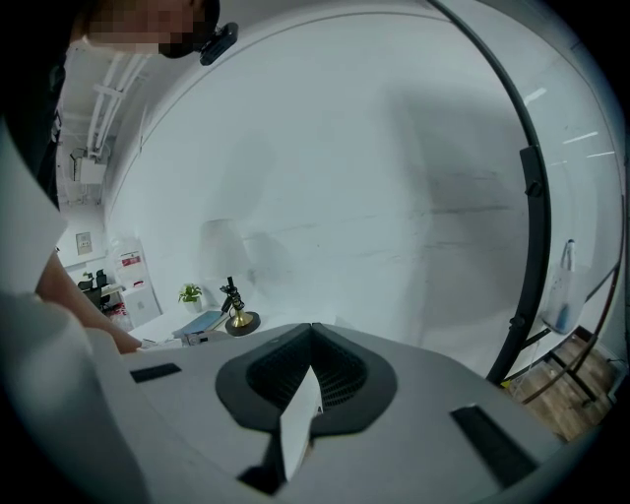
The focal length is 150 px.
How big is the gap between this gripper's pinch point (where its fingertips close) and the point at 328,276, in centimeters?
38.4

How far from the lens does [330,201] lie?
17.45 inches

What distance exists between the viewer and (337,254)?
1.527 ft

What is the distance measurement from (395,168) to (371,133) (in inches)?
5.27

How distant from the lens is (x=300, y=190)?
46.0 centimetres

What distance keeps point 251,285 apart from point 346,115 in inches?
28.04

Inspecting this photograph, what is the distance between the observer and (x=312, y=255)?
486 mm

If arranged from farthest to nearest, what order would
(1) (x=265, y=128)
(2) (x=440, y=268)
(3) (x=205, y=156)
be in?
(3) (x=205, y=156), (1) (x=265, y=128), (2) (x=440, y=268)

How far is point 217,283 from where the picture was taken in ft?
2.07

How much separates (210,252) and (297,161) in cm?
39.5

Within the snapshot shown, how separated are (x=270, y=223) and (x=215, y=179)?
35.0 cm

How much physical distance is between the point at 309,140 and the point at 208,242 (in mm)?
453

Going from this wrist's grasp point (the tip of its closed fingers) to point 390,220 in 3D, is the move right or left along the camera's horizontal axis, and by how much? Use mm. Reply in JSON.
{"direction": "right", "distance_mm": 231}

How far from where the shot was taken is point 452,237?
36.5 cm

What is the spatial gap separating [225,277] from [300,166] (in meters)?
0.42

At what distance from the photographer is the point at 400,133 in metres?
0.35

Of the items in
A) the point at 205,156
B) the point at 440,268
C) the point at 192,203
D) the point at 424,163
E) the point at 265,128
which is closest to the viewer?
the point at 424,163

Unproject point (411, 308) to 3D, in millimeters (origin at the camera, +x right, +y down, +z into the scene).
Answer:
(331, 204, 433)

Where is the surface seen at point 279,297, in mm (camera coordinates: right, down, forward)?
(-137, 190, 551)

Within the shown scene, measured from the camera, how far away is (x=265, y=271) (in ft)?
1.79

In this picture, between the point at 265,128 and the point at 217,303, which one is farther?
the point at 217,303

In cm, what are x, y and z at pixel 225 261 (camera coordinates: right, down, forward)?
(-26.5, 3.8, 40.7)

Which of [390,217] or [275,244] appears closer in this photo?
[390,217]

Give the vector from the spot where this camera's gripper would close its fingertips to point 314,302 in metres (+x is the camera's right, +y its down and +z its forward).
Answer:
(0.007, 0.141, 0.409)

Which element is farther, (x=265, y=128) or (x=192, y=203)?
(x=192, y=203)

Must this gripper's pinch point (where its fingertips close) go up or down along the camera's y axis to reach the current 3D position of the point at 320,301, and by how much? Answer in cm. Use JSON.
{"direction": "down", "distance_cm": 13.5}

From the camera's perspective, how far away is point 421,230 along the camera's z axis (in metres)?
0.39
